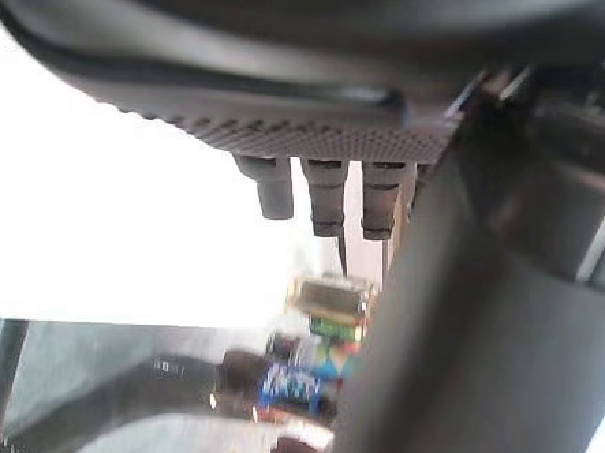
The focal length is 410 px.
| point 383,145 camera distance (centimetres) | 8.4 |
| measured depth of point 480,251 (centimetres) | 5.8 |
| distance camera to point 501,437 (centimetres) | 5.8 |
